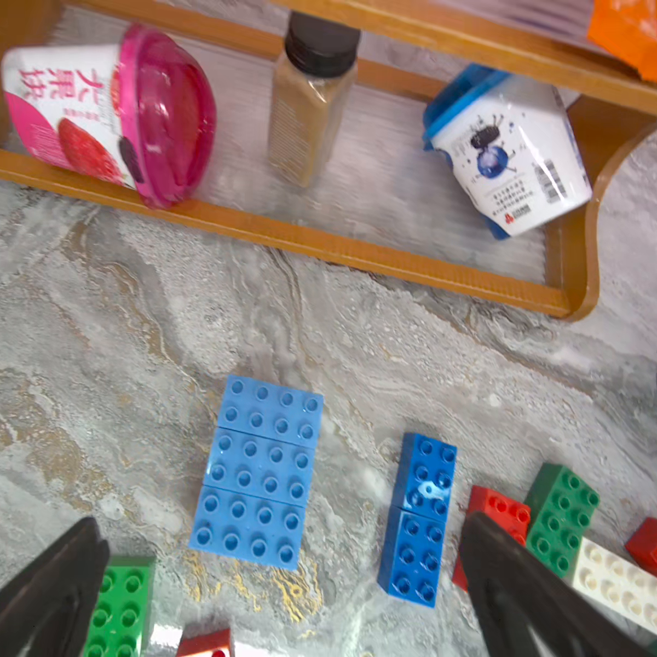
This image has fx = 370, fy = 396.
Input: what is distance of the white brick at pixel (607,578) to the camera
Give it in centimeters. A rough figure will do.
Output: Its depth is about 25 centimeters.
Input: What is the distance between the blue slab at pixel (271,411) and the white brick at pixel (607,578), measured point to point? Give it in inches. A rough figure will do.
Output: ~10 inches
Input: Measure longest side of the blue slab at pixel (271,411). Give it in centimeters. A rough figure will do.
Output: Around 6 centimeters long.
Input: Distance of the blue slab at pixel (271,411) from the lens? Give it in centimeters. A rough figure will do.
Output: Approximately 23 centimeters.
